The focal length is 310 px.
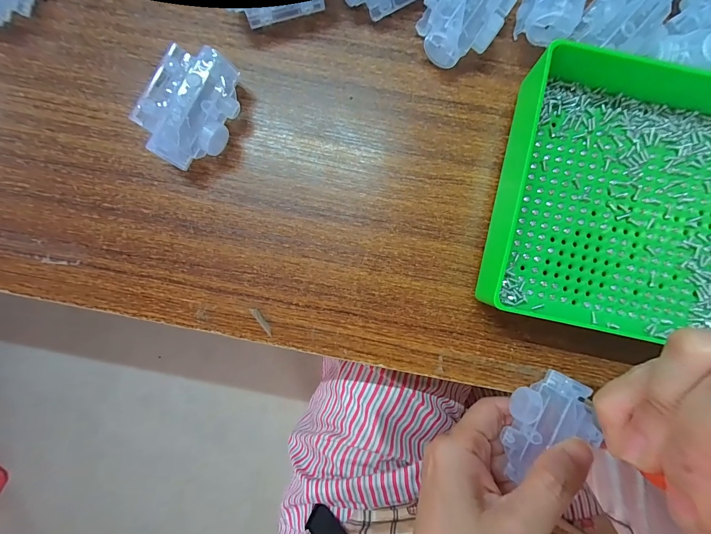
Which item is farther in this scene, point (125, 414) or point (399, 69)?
point (125, 414)

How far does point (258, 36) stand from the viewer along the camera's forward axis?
0.20 metres

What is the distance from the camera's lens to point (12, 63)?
0.669 feet

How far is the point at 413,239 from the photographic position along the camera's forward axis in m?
0.20

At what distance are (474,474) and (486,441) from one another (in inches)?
0.88

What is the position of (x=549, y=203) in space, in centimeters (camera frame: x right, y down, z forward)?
(12.1, -4.0, 19.3)

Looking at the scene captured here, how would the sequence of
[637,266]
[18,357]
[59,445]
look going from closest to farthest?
[637,266] → [18,357] → [59,445]

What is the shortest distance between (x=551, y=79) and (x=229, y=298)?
9.55 inches

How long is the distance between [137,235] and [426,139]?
0.20 meters

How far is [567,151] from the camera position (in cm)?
19.3

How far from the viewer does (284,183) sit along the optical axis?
0.671ft

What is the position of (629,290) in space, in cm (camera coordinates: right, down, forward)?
(16.9, 1.5, 19.1)

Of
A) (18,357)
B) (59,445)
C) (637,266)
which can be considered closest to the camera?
(637,266)

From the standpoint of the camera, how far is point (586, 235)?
0.629 ft

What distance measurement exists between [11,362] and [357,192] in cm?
109.8

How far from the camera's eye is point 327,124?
0.20 metres

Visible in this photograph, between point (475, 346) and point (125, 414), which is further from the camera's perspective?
point (125, 414)

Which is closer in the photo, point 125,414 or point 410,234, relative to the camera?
point 410,234

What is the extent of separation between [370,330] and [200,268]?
4.68 inches

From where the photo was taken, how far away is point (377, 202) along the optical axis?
0.673 ft

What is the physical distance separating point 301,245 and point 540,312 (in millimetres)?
156

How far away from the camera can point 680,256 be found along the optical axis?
18.9 cm

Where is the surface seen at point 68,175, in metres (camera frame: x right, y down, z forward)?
(-0.188, -0.060, 0.203)
